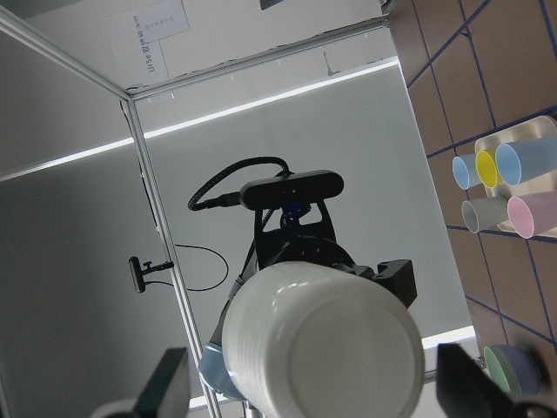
In this image, the depth of point (475, 161) is roughly 33.0 inches.
A string stretched from point (475, 161) to point (505, 231) would measure 8.8 inches.
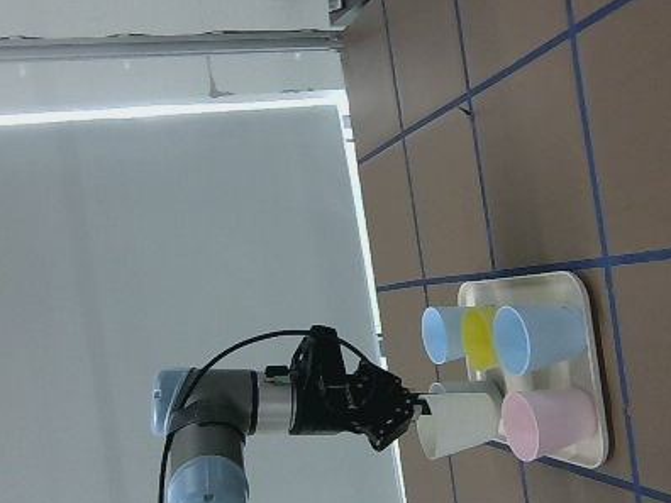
In this image, the depth of point (0, 283) is roughly 97.1 inches.
A string stretched from point (387, 175) to point (507, 215) would measure 15.9 inches.
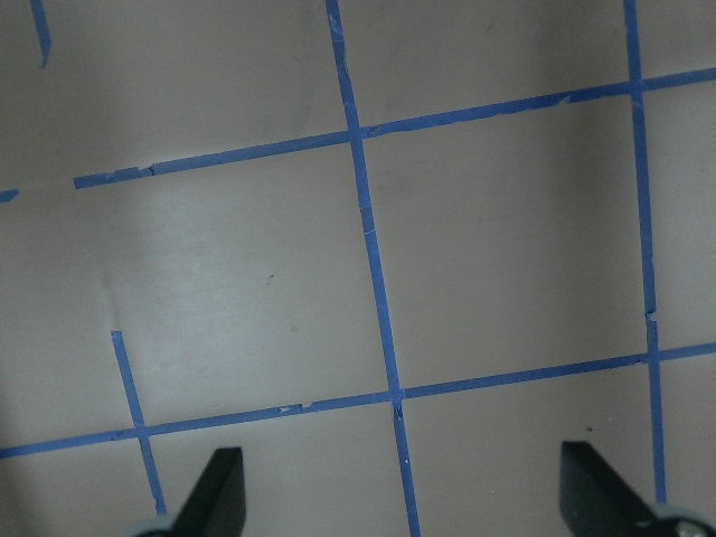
In this image, the depth of point (52, 198) is roughly 18.1 inches.
A string stretched from point (350, 282) to point (388, 30) would measure 8.4 inches.
